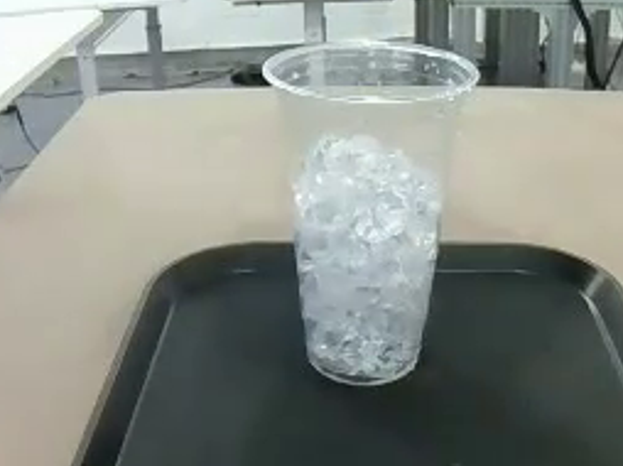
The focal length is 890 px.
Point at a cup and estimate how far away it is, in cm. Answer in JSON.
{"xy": [369, 106], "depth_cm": 34.2}
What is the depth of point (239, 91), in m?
0.843
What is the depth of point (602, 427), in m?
0.388
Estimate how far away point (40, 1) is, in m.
2.250
